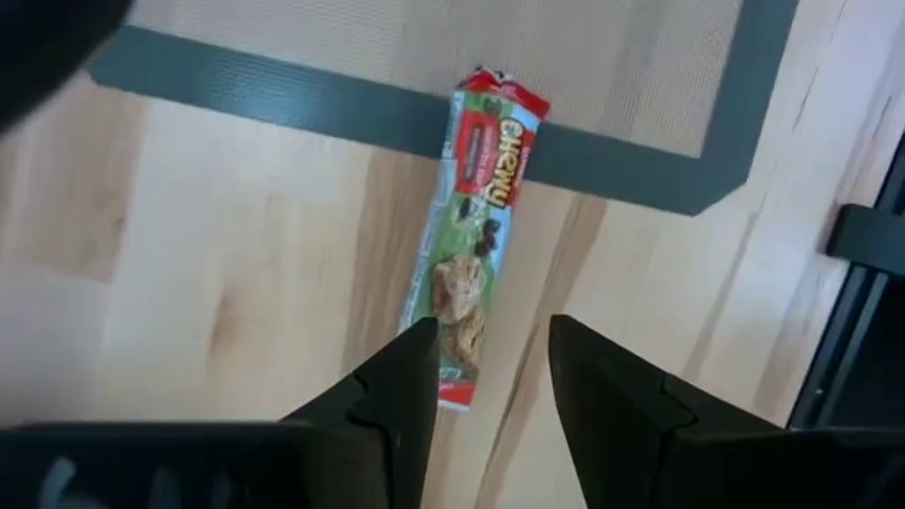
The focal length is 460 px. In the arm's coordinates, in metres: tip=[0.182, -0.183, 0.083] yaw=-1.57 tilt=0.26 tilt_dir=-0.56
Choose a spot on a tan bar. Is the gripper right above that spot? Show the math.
Tan bar: pixel (477, 233)
Where the gripper would land: (453, 279)
Error right in the image ~ 0.010 m
Error up in the image ~ 0.019 m
Image right, in the arm's axes = (cos(yaw), sin(yaw)) = (cos(-1.57), sin(-1.57)) = (0.001, -1.000)
Image up, in the arm's axes = (-sin(yaw), cos(yaw)) = (1.000, 0.001)
Move = error right * image right + error up * image up = 0.010 * (0.001, -1.000) + 0.019 * (1.000, 0.001) = (0.019, -0.010) m
Target = tip + move = (0.182, -0.183) + (0.019, -0.010) = (0.201, -0.193) m
Distance to move = sqrt(0.019**2 + (-0.010)**2) = 0.021 m
Lined up (within 0.02 m)? 0.021 >= 0.02, so no
